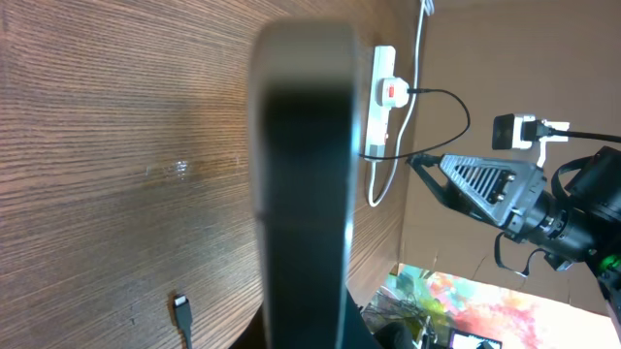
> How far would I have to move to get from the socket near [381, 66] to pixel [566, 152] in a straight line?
Around 21.8 inches.
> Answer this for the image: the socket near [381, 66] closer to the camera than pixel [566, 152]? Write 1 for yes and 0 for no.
1
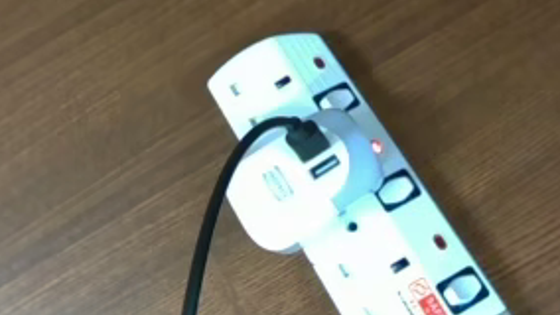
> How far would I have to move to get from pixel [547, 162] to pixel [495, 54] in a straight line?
Around 2.4 inches.
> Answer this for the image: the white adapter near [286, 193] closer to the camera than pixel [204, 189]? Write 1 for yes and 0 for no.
1
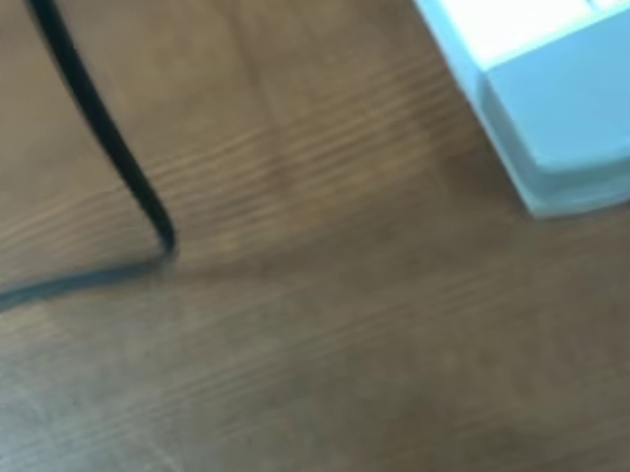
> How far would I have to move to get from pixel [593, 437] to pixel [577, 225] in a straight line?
Around 1.9 inches.
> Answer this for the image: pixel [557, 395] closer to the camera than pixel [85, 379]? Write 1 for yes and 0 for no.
1
